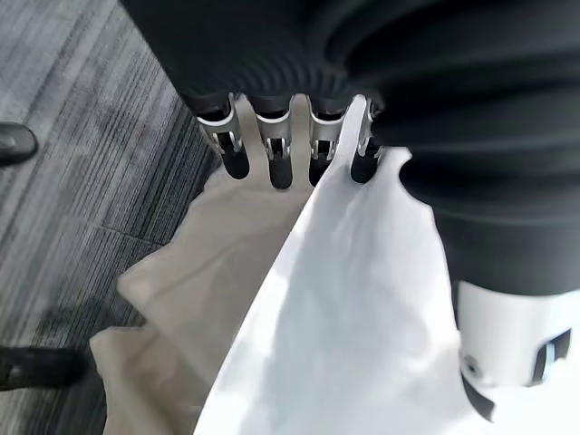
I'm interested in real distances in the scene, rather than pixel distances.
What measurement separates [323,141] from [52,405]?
673mm

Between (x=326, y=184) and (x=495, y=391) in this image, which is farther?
(x=326, y=184)

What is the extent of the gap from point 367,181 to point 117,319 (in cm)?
56.4

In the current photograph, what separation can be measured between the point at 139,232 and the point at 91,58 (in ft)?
1.177

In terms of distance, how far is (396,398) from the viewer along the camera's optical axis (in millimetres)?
142

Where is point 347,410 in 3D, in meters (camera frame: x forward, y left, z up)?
(0.143, -0.026, -0.089)

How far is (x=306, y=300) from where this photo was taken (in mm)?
152

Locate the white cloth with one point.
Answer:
[345,300]

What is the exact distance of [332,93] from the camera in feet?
0.221

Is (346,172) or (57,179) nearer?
(346,172)

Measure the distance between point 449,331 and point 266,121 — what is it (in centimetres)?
13.3

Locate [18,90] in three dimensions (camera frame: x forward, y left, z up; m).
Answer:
(0.520, 0.516, 0.267)

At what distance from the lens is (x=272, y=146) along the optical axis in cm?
13.2

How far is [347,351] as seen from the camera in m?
0.148

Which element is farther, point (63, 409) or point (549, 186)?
point (63, 409)

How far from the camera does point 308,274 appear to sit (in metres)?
0.152

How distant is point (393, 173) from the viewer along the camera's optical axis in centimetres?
14.7

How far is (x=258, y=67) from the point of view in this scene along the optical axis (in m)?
0.063
